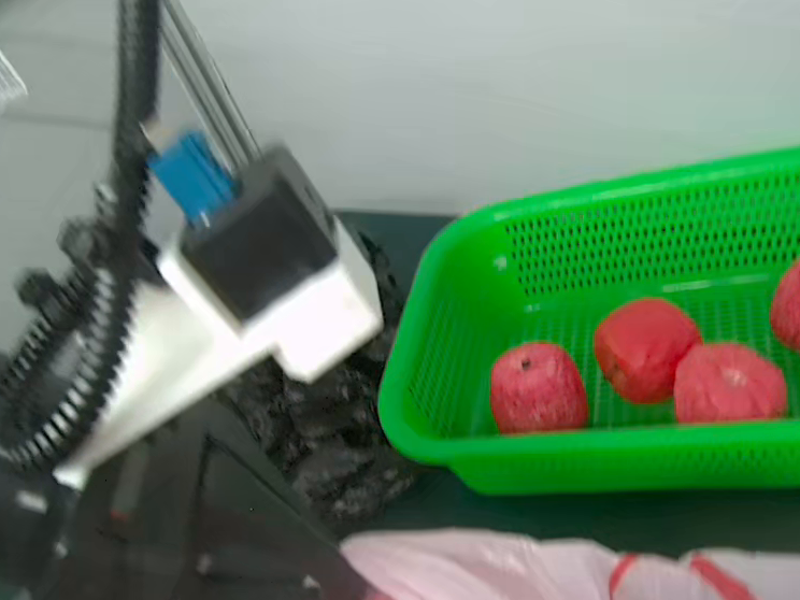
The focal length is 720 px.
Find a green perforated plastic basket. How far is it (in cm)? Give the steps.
Pixel: (698, 237)
Endpoints: (680, 167), (692, 488)
Size in the image = √((692 − 680)² + (488 − 167)²) = 321 px
Real size ≈ 24.1 cm
Distance = focal length × real size / size in the image = 720 × 24.1 / 321 = 54.1 cm
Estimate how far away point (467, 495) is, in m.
0.565
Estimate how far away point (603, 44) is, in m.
0.604
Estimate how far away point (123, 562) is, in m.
0.185
